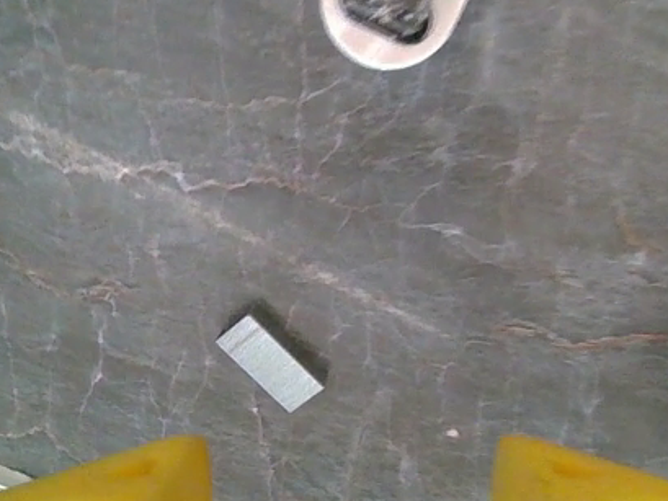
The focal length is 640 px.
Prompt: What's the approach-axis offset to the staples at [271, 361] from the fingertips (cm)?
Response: Approx. 5.8 cm.

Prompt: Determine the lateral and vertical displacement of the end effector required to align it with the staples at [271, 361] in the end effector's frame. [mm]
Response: Go 20 mm to the left and 26 mm down.

